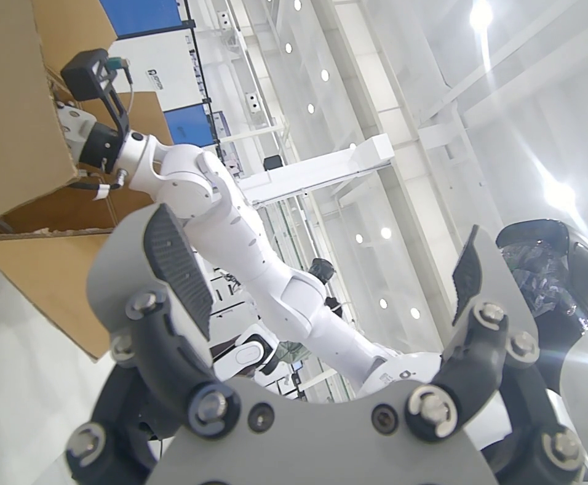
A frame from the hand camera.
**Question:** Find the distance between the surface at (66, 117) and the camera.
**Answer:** 36cm

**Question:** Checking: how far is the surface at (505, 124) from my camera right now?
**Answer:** 344cm

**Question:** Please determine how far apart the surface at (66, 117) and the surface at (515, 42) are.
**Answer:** 442cm

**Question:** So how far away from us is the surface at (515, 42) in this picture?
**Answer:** 290cm

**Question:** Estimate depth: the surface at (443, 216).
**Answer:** 450cm

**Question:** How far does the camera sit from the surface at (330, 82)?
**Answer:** 520cm

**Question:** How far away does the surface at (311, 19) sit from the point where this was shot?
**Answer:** 497cm

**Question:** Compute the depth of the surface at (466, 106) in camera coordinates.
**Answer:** 386cm

